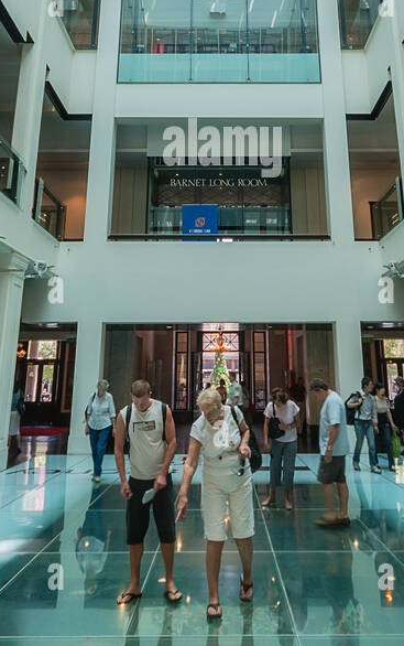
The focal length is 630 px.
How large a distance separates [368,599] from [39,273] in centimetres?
1160

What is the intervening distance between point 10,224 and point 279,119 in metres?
8.65

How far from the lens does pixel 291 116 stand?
689 inches

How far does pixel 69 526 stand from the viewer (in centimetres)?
854

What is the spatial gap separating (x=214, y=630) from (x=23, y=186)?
10.9 m

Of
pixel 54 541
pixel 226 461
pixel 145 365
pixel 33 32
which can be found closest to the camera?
pixel 226 461

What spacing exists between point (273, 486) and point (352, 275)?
8.33 metres

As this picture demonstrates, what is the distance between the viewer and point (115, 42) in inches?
699

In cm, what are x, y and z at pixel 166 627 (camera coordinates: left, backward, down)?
(25, -521, 216)

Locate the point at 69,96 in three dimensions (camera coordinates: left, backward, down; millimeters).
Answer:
(3828, -17393, -6619)

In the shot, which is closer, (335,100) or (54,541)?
(54,541)

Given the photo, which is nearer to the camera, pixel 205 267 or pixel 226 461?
pixel 226 461

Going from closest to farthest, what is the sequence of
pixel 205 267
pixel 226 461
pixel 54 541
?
pixel 226 461 < pixel 54 541 < pixel 205 267

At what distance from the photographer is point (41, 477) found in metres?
12.4

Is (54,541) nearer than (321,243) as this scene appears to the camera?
Yes

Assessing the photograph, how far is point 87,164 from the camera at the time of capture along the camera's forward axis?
820 inches

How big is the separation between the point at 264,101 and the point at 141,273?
6.20 meters

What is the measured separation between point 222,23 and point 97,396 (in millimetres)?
12143

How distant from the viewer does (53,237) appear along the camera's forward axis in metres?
16.3

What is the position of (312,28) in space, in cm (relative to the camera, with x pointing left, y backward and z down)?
(-340, -1790, -911)

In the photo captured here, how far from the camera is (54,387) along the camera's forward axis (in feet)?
67.5

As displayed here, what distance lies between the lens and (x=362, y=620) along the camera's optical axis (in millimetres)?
5333

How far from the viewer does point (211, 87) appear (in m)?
17.6
